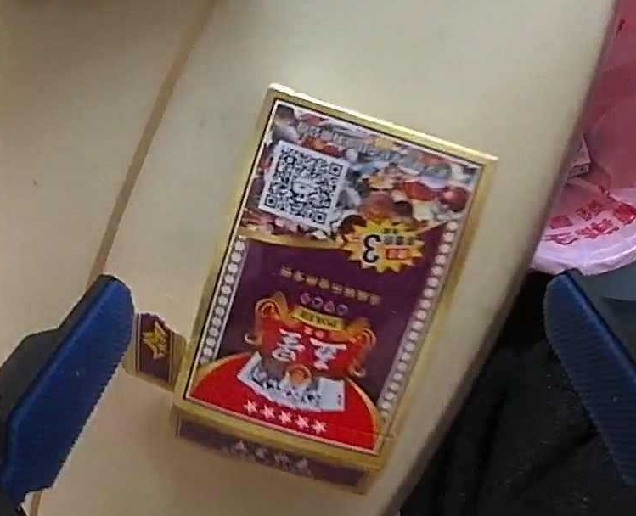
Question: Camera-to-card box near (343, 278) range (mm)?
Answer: 125

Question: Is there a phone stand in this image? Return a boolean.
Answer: False

